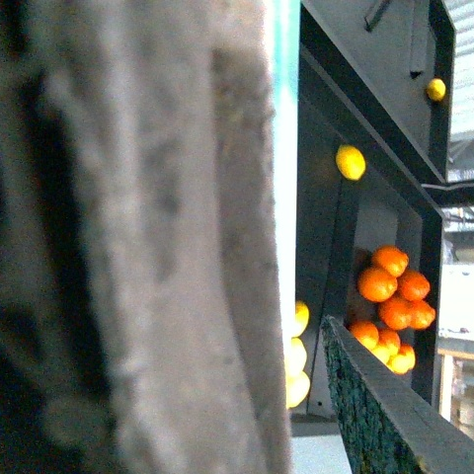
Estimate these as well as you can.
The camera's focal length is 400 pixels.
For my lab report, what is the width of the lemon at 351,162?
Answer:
0.068m
